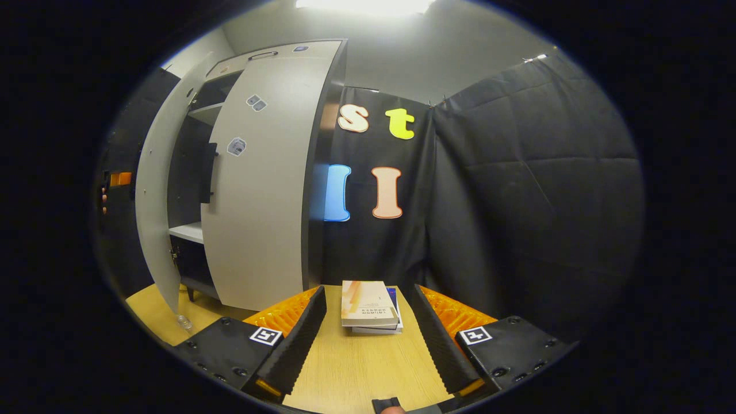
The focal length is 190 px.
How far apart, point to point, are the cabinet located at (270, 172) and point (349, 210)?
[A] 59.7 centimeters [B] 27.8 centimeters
A
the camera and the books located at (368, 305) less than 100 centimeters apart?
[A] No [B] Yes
B
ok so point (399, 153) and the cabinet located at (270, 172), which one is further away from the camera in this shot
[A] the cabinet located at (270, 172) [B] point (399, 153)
B
